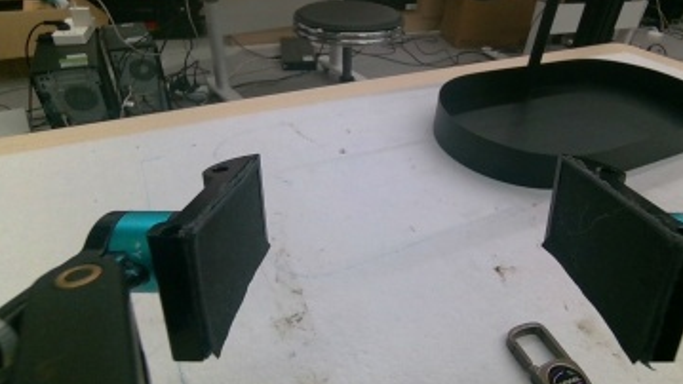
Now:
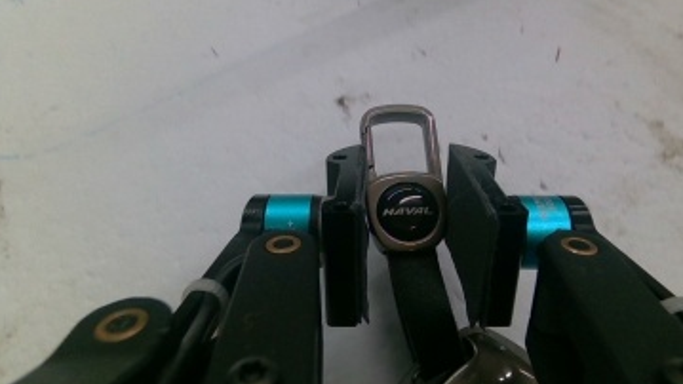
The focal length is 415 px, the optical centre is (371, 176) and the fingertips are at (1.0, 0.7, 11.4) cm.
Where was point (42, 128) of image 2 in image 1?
[318, 261]
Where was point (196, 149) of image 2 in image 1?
[414, 286]
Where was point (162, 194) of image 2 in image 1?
[398, 311]
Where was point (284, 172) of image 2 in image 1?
[470, 308]
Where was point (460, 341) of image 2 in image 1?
out of view
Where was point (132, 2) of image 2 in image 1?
[355, 191]
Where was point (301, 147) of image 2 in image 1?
[478, 294]
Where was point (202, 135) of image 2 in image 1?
[415, 279]
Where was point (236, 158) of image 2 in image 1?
[439, 296]
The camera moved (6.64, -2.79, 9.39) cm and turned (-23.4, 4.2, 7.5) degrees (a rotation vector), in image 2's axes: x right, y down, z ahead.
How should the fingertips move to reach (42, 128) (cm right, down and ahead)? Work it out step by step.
Same point in image 1: (318, 261)
Lens distortion: small
Without the rotation = (318, 261) rotated by (23.4, -4.2, -7.5) degrees = (287, 98)
Parallax in x = 287 − 42 = 245 px
Pixels from centre = 287 − 371 = -84 px
Depth = (focal length × move right − pixels from centre × move ahead) / parallax = (415 × 6.64 − (-84) × 9.39) / 245 = (2755.6 − (-788.76)) / 245 = 3544.36 / 245 = 14.5 cm
Right of the camera = (x − centre x) × depth / focal length = (42 − 371) × 14.5 / 415 = -11.5 cm
Down from the camera = (y − centre y) × depth / focal length = (128 − 176) × 14.5 / 415 = -1.7 cm
Offset = (right, down, depth) − fingertips = (-11.5, -1.7, 14.5) − (1.0, 0.7, 11.4) = (-12.5, -2.4, 3.1) cm
Between the fingers? no
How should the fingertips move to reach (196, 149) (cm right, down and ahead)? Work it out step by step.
Same point in image 1: (414, 286)
Lens distortion: small
Without the rotation = (414, 286) rotated by (23.4, -4.2, -7.5) degrees = (385, 109)
Parallax in x = 385 − 196 = 189 px
Pixels from centre = 385 − 371 = 14 px
Depth = (focal length × move right − pixels from centre × move ahead) / parallax = (415 × 6.64 − 14 × 9.39) / 189 = (2755.6 − 131.46) / 189 = 2624.14 / 189 = 13.9 cm
Right of the camera = (x − centre x) × depth / focal length = (196 − 371) × 13.9 / 415 = -5.9 cm
Down from the camera = (y − centre y) × depth / focal length = (149 − 176) × 13.9 / 415 = -0.9 cm
Offset = (right, down, depth) − fingertips = (-5.9, -0.9, 13.9) − (1.0, 0.7, 11.4) = (-6.9, -1.6, 2.5) cm
Between the fingers? no
